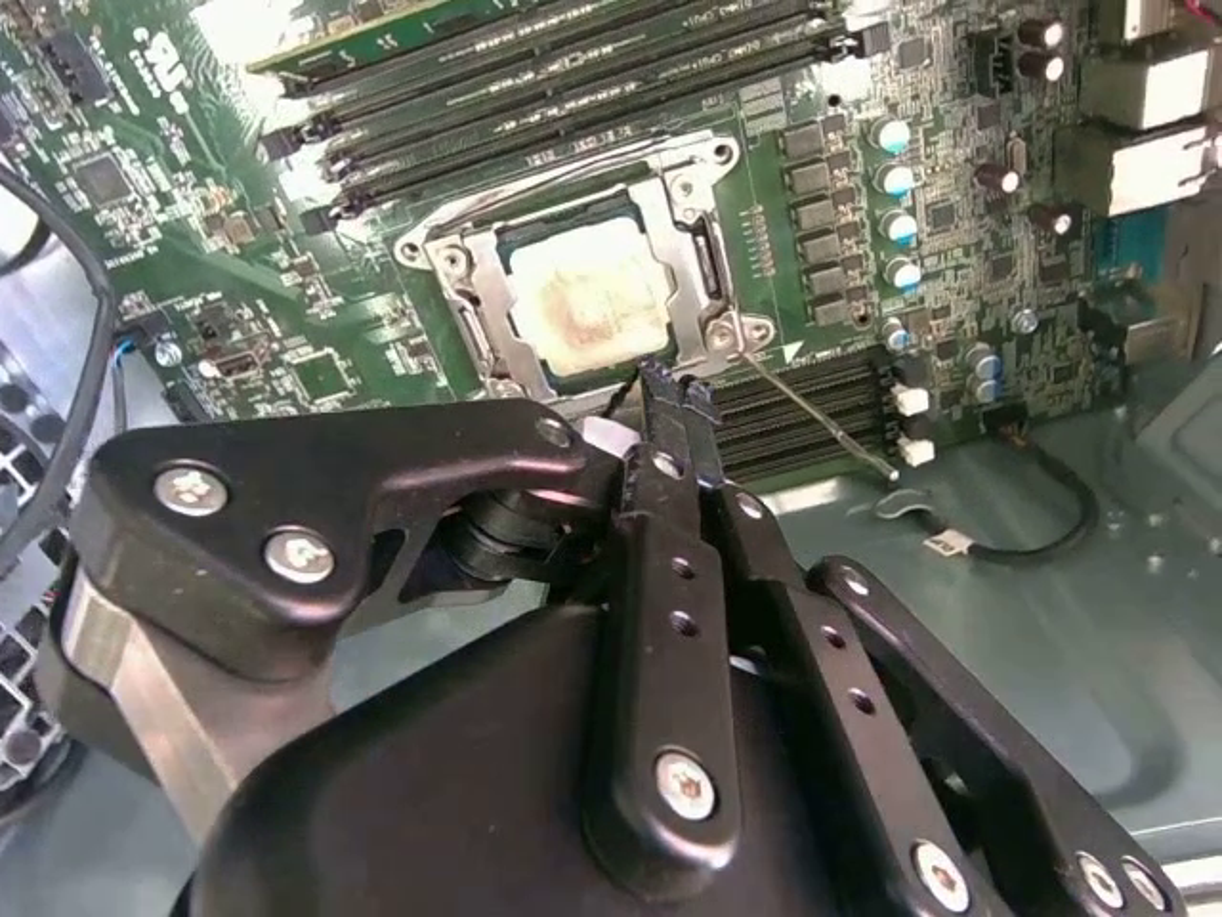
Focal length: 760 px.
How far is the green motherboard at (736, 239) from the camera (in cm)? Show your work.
True size ≈ 29.6 cm
Endpoints: (90, 239), (1093, 239)
Apparent size = 1093 − 90 = 1003 px
Distance = focal length × true size / apparent size = 760 × 29.6 / 1003 = 22.4 cm
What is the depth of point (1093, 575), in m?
0.206
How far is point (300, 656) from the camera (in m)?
0.068
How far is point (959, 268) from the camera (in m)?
0.229
